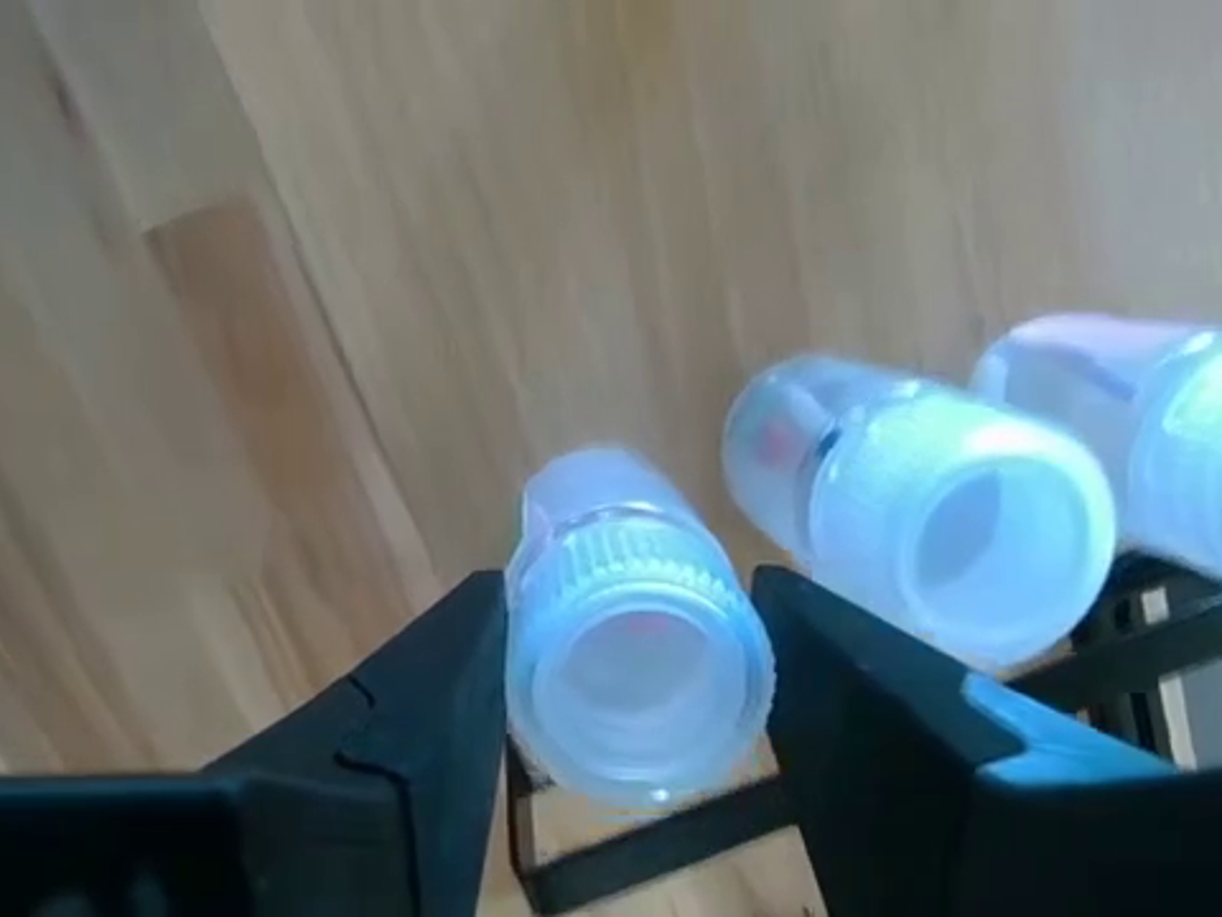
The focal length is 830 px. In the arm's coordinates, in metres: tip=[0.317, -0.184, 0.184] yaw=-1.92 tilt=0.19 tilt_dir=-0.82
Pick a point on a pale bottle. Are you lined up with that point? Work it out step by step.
Pale bottle: at (637, 668)
Where the gripper would land: (642, 598)
Gap right in the picture ≈ -0.003 m
Gap up in the picture ≈ -0.004 m
Picture right, in the arm's axes = (cos(yaw), sin(yaw)) = (cos(-1.92), sin(-1.92)) = (-0.342, -0.940)
Picture up, in the arm's axes = (-sin(yaw), cos(yaw)) = (0.940, -0.342)
Move = gap right × picture right + gap up × picture up = -0.003 × (-0.342, -0.940) + (-0.004) × (0.940, -0.342) = (-0.003, 0.004) m
New position = tip + move = (0.317, -0.184) + (-0.003, 0.004) = (0.314, -0.180) m
Length of the move = √((-0.003)² + 0.004²) = 0.005 m
Lined up (within 0.02 m)? 0.005 < 0.02, so yes
